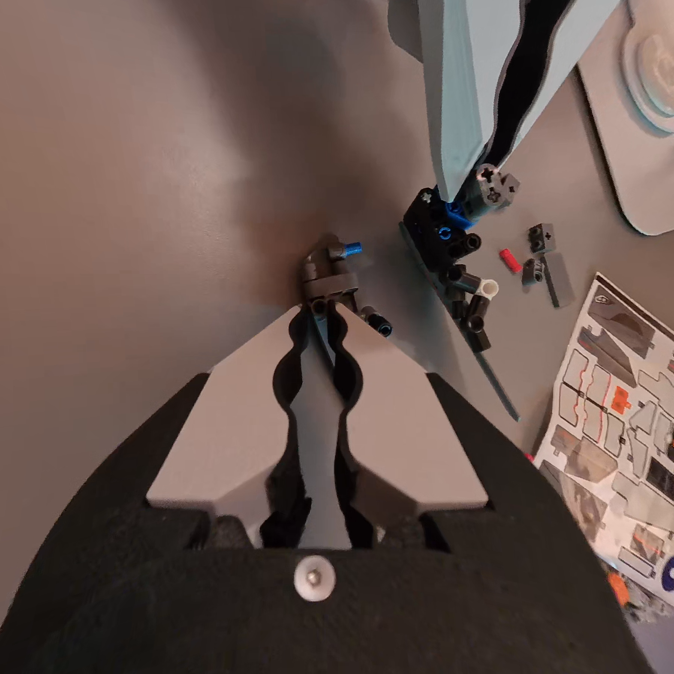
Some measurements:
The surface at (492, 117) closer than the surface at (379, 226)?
yes
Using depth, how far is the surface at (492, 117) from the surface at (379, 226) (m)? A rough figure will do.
0.07 metres
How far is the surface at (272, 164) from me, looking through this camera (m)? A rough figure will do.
0.16 metres
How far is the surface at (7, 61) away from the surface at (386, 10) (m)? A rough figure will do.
0.18 metres
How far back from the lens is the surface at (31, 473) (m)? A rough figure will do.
0.11 metres
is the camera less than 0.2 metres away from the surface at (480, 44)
yes
